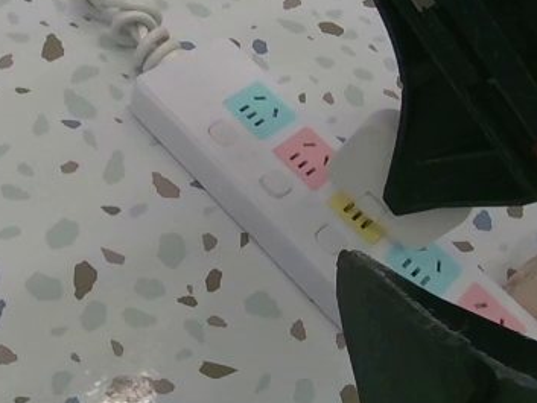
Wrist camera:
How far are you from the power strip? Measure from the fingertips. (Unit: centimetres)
20.6 cm

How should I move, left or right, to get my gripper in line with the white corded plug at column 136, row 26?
left

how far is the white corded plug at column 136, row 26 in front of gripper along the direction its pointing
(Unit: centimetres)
24.5 cm

